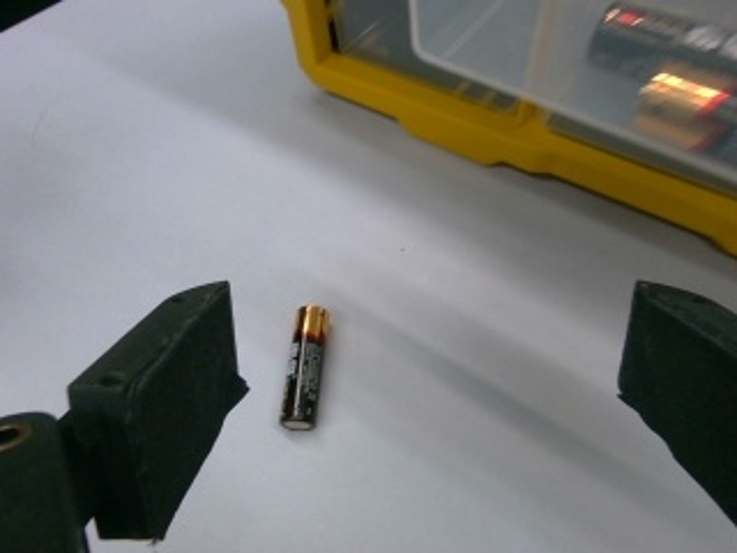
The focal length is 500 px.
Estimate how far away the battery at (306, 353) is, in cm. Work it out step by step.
Physical span ≈ 5.1 cm
Edges: (296, 430), (313, 304)
Apparent span = √((313 - 296)² + (430 - 304)²) = 127 px
Depth = focal length · physical span / apparent span = 500 · 5.1 / 127 = 20.1 cm
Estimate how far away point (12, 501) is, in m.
0.05
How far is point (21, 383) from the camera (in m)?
0.21
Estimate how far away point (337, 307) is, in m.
0.22
